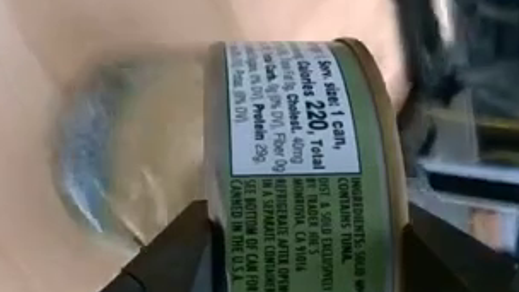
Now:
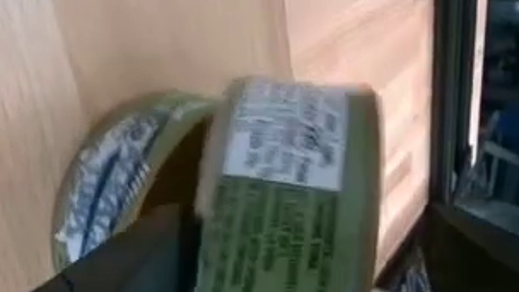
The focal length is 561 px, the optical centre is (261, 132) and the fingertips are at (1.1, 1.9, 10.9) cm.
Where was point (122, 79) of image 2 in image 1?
[75, 47]
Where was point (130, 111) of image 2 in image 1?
[89, 72]
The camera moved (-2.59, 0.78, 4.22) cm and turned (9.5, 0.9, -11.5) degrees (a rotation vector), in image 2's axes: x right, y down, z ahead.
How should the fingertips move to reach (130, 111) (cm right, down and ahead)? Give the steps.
Same point in image 1: (89, 72)
Lens distortion: small
With the camera's turn undone = (89, 72) rotated by (-9.5, -0.9, 11.5) degrees = (87, 131)
Shift in x = 87 − 130 = -43 px
Pixels from centre = 87 − 261 = -174 px
Depth = (focal length × move right − pixels from centre × move ahead) ÷ shift = (561 × (-2.59) − (-174) × 4.22) ÷ (-43) = (-1452.99 − (-734.28)) ÷ (-43) = -718.71 ÷ (-43) = 16.7 cm
Right of the camera = (x − centre x) × depth ÷ focal length = (130 − 261) × 16.7 ÷ 561 = -3.9 cm
Down from the camera = (y − centre y) × depth ÷ focal length = (111 − 132) × 16.7 ÷ 561 = -0.6 cm
Offset = (right, down, depth) − fingertips = (-3.9, -0.6, 16.7) − (1.1, 1.9, 10.9) = (-5.0, -2.5, 5.8) cm
Between the fingers? no
